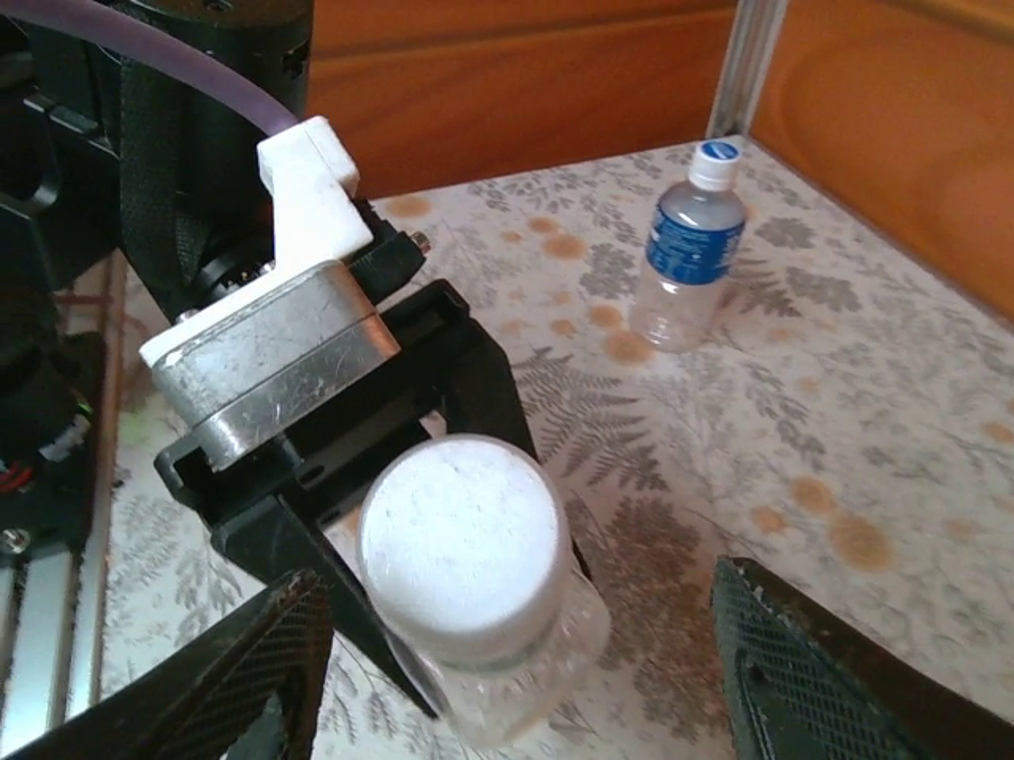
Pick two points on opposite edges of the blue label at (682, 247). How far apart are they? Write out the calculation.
Actual span ≈ 5.7 cm
Endpoints: (649, 242), (730, 256)
Span in pixels = √((730 − 649)² + (256 − 242)²) = 82 px
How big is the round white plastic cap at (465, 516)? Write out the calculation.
Actual span ≈ 4.0 cm
Endpoints: (465, 436), (465, 662)
Span in pixels = 662 − 436 = 226 px
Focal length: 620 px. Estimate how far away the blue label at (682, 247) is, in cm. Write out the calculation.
Depth = focal length × actual span ÷ span in pixels = 620 × 5.7 ÷ 82 = 43.1 cm
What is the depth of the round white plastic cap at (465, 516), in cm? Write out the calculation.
Depth = focal length × actual span ÷ span in pixels = 620 × 4.0 ÷ 226 = 11.0 cm
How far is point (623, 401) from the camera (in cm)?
46.3
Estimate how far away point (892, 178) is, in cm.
64.0
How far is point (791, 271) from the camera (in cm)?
57.7
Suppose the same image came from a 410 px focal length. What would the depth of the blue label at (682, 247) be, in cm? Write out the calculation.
Depth = focal length × actual span ÷ span in pixels = 410 × 5.7 ÷ 82 = 28.5 cm
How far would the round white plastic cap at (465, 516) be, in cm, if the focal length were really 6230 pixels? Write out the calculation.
Depth = focal length × actual span ÷ span in pixels = 6230 × 4.0 ÷ 226 = 110.3 cm
